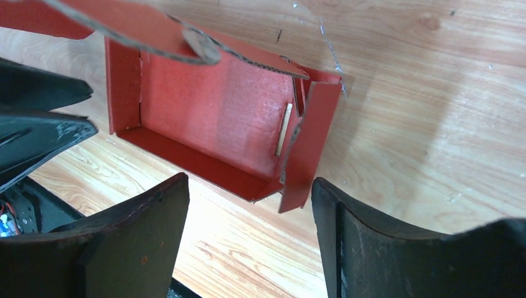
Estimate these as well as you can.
### Where does the paper box at (x=216, y=103) sit, left or right, with respect to the gripper?
Left

### How far does the arm still need to advance before the fingertips are even with the paper box at (x=216, y=103) in centimeters?
5.4 cm

